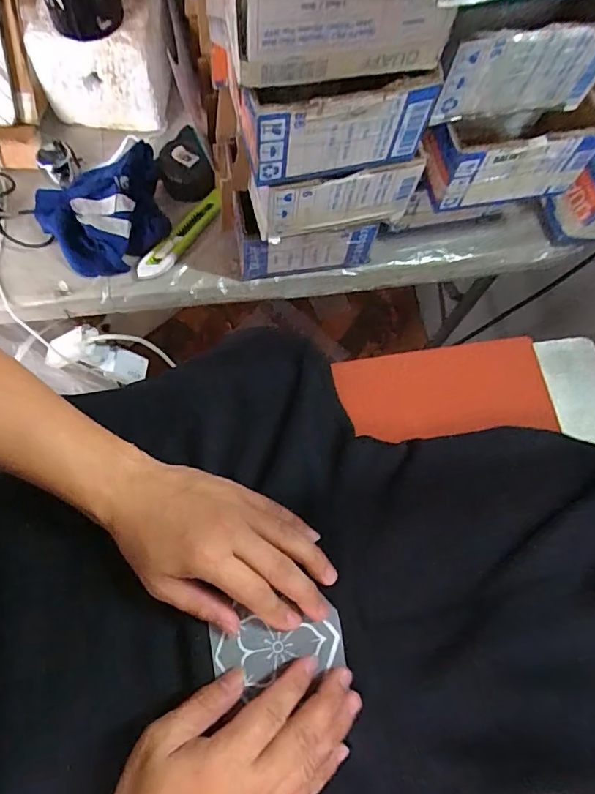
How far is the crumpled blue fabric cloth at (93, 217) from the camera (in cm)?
56.4
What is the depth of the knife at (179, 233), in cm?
58.1
